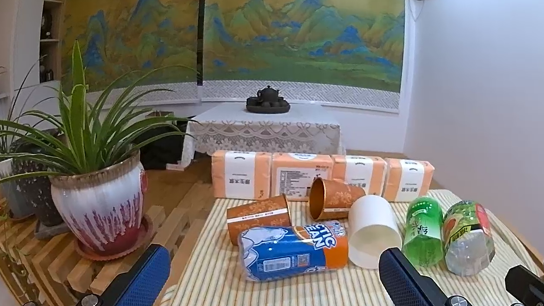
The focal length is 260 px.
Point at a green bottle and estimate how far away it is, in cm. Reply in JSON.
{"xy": [422, 230], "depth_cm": 30.6}
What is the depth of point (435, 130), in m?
1.41
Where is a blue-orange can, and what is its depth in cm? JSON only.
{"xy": [295, 252], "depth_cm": 27.7}
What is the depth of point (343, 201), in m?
0.41
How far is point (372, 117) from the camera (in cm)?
182.1
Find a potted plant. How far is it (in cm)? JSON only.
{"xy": [102, 203], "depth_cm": 27.4}
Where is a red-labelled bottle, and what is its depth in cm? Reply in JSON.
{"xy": [468, 237], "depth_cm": 26.4}
